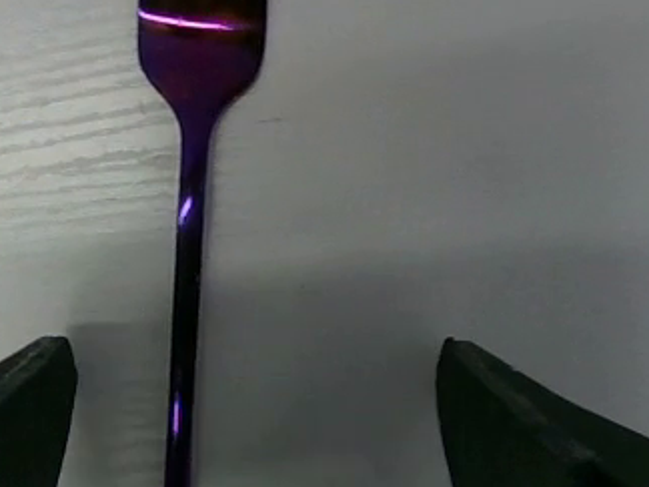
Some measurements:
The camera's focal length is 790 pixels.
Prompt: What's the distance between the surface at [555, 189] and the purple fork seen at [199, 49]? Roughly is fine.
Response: approx 0.07 m

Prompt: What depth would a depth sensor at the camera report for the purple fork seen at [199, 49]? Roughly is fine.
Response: It's about 0.15 m away.

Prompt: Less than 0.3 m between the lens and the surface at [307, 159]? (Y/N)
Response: Y

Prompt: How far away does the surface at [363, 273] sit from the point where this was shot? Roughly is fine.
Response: Roughly 0.16 m.

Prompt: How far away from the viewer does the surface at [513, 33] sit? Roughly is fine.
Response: Depth: 0.15 m.

